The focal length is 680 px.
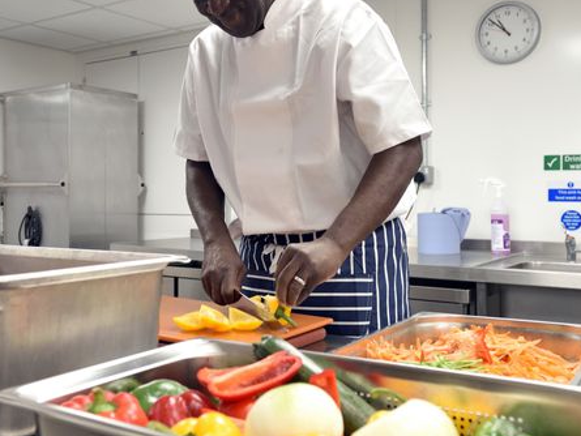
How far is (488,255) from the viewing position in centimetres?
375

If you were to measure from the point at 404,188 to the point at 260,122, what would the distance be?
1.17 feet

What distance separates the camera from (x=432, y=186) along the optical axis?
4210 mm

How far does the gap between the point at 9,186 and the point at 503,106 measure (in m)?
3.69

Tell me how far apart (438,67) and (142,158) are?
8.53ft

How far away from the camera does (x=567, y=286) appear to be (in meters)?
2.91

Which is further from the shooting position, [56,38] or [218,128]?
[56,38]

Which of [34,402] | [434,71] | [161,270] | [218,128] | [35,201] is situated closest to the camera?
[34,402]

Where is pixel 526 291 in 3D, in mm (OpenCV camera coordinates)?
(1051, 327, 3171)

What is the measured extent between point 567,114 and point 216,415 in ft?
11.8

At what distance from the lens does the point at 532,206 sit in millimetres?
3920

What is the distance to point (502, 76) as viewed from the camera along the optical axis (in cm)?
398

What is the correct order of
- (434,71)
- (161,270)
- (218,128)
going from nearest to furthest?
(161,270)
(218,128)
(434,71)

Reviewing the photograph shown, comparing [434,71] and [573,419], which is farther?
[434,71]

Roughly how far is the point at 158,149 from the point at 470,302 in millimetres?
3170

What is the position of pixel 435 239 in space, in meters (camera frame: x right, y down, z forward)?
(0.77, 0.11, 3.72)

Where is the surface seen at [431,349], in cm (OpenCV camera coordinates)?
(26, 24, 129)

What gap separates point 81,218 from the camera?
16.7 feet

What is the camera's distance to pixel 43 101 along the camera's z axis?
5111mm

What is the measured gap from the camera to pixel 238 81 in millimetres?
1587

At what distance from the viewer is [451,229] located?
3715 millimetres

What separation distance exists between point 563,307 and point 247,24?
2.21 meters

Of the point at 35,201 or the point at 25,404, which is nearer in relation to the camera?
the point at 25,404
